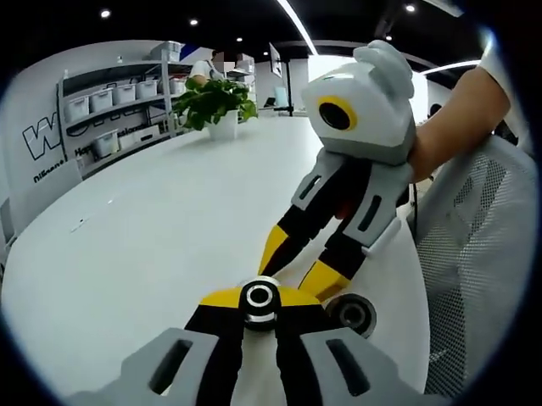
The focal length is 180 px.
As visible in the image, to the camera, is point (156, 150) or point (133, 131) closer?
point (156, 150)

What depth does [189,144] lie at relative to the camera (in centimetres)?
73.5

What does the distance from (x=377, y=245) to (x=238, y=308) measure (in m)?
0.086

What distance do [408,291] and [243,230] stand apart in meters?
0.199

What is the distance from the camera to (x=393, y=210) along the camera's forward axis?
0.092 metres

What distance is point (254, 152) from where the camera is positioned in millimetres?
506

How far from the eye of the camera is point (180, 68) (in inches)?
76.78

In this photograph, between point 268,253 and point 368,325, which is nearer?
point 368,325

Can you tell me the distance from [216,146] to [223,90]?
23.7 cm

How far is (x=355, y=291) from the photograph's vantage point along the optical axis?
0.133 metres

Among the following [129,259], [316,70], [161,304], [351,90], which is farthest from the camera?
[316,70]

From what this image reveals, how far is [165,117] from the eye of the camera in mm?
2156

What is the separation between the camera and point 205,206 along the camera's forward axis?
26.3 centimetres

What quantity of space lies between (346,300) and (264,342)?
68 mm

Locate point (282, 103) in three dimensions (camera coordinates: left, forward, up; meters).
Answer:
(-0.133, 1.872, 1.162)

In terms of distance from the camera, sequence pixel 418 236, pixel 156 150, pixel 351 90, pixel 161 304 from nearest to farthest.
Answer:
pixel 351 90 → pixel 161 304 → pixel 418 236 → pixel 156 150

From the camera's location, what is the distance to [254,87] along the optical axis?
392.6 cm

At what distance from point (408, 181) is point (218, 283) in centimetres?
17.2

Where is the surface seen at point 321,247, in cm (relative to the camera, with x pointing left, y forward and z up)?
(-5.5, 18.4, -4.7)

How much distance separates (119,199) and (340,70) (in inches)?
17.87

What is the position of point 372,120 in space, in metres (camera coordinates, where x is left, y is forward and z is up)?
(-0.059, 0.085, 0.048)

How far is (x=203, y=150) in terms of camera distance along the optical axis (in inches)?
23.09

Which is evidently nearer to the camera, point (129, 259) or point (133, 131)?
point (129, 259)
